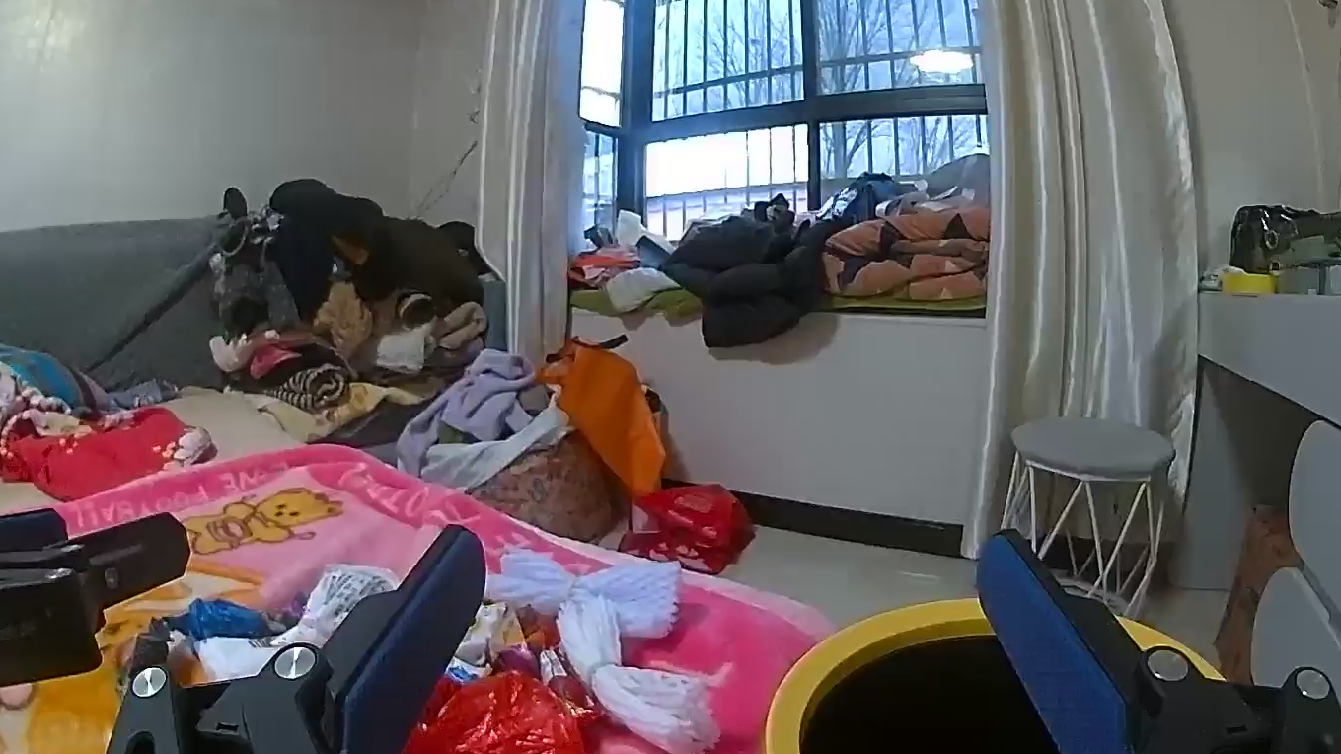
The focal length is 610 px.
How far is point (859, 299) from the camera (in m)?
1.53
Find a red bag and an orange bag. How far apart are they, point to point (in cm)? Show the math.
Red bag: pixel (688, 519), depth ≈ 157.1 cm
Orange bag: pixel (610, 410), depth ≈ 163.1 cm
Gap across the image ≈ 35.9 cm
Depth gap = 163.1 - 157.1 = 6.0 cm
Straight-line distance = √(gap across the image² + depth gap²) = √(35.9² + 6.0²) = 36.4 cm
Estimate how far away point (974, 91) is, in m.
1.94
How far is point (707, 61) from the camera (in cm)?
249.4
